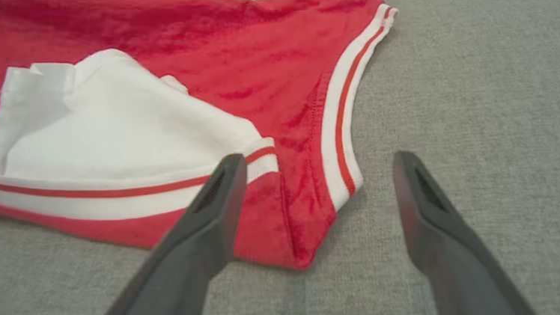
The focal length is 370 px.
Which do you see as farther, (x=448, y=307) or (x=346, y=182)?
(x=346, y=182)

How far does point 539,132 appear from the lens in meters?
0.163

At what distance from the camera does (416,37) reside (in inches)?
9.15

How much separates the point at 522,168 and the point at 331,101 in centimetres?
9.5

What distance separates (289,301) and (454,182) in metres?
0.085

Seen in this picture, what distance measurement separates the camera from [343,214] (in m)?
0.160

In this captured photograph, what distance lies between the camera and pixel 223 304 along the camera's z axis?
14.8 cm

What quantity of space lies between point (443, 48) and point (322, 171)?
124mm

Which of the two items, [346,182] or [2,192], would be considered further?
[2,192]

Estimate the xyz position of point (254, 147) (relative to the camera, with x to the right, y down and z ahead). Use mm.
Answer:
(-11, -4, 159)

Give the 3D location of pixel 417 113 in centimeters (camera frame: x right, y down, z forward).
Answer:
(7.1, -2.3, 18.6)

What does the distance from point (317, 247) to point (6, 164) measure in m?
0.162

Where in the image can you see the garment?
[291,239]

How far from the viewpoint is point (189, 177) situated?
0.170 metres

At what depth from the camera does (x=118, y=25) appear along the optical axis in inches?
10.70

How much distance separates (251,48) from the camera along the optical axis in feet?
0.820

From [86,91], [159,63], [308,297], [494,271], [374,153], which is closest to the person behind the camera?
[494,271]

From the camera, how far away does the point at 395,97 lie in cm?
19.7
